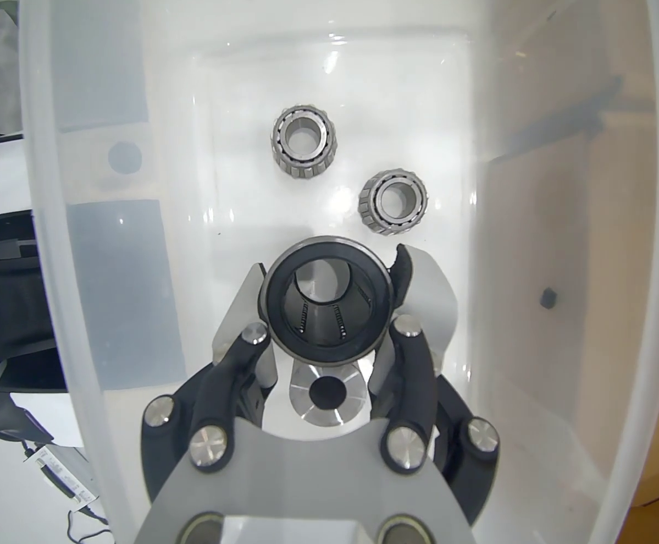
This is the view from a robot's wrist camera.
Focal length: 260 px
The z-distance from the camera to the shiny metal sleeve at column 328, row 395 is 12.8 centimetres.
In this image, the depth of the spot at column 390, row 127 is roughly 15.5 centimetres.
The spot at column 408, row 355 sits 8.0 centimetres from the camera.
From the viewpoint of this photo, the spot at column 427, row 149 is 15.8 centimetres away.
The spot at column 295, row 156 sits 14.0 centimetres from the camera.
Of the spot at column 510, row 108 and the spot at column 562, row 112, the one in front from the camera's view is the spot at column 562, row 112.
